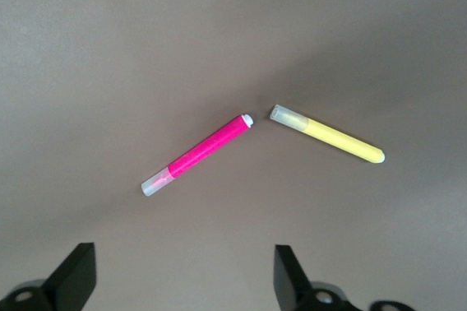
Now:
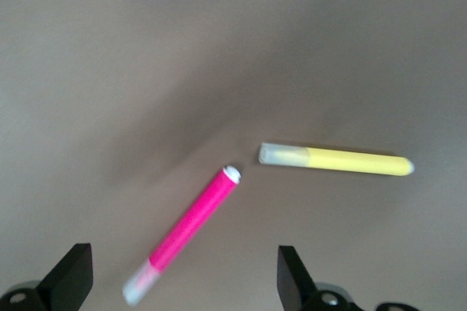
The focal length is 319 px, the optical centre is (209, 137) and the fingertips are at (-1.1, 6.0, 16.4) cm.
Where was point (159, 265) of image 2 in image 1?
[174, 172]
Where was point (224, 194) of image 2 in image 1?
[238, 133]
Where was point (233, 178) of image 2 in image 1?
[248, 122]
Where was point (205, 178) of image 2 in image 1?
[226, 119]
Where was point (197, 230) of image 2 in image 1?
[210, 155]
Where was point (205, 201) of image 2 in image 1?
[222, 134]
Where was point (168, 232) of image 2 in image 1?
[187, 151]
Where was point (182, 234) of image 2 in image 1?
[198, 154]
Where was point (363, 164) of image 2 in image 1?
[347, 143]
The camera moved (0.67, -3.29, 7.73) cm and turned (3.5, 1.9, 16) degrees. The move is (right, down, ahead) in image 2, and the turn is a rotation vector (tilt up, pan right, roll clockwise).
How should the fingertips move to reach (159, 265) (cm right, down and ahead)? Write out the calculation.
In image 1: (174, 172)
Lens distortion: small
Corrected for the turn = (174, 172) rotated by (-3.5, -1.9, -16) degrees = (177, 202)
Disparity in y = 202 - 265 = -63 px
Pixels from centre = 202 - 137 = 65 px
Depth = (focal length * move down - pixels from centre * move ahead) / disparity = (319 * (-3.29) - 65 * 7.73) / (-63) = (-1049.51 - 502.45) / (-63) = -1551.96 / (-63) = 24.6 cm
Right of the camera = (x - centre x) * depth / focal length = (159 - 209) * 24.6 / 319 = -3.9 cm
Down from the camera = (y - centre y) * depth / focal length = (265 - 137) * 24.6 / 319 = 9.9 cm
From the fingertips = (right, down, depth) - fingertips = (-3.9, 9.9, 24.6) - (-1.1, 6.0, 16.4) = (-2.8, 3.9, 8.2) cm
Between the fingers? no
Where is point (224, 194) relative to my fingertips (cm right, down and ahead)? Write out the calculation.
In image 1: (238, 133)
Lens distortion: small
Corrected for the turn = (238, 133) rotated by (-3.5, -1.9, -16) degrees = (228, 146)
Disparity in y = 146 - 194 = -48 px
Pixels from centre = 146 - 137 = 9 px
Depth = (focal length * move down - pixels from centre * move ahead) / disparity = (319 * (-3.29) - 9 * 7.73) / (-48) = (-1049.51 - 69.57) / (-48) = -1119.08 / (-48) = 23.3 cm
Right of the camera = (x - centre x) * depth / focal length = (224 - 209) * 23.3 / 319 = 1.1 cm
Down from the camera = (y - centre y) * depth / focal length = (194 - 137) * 23.3 / 319 = 4.2 cm
From the fingertips = (right, down, depth) - fingertips = (1.1, 4.2, 23.3) - (-1.1, 6.0, 16.4) = (2.2, -1.8, 6.9) cm
Between the fingers? no
